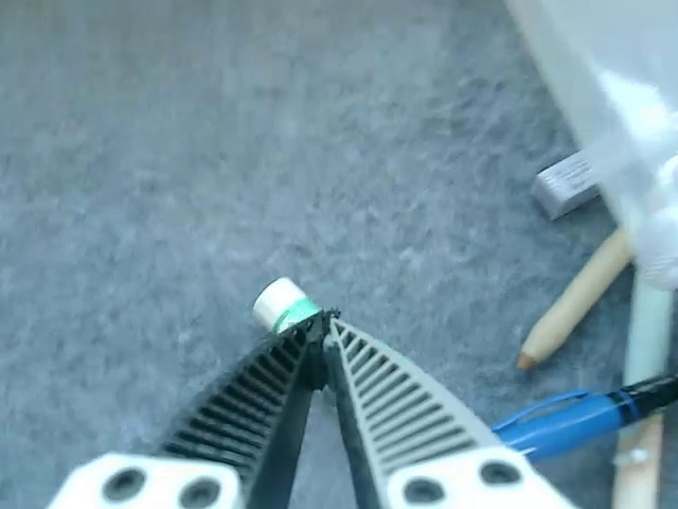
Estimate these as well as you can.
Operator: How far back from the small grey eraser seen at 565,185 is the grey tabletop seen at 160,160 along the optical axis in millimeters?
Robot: 31 millimeters
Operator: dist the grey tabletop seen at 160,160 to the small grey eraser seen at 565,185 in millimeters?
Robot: 184 millimeters
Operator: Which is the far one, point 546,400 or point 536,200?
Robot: point 536,200
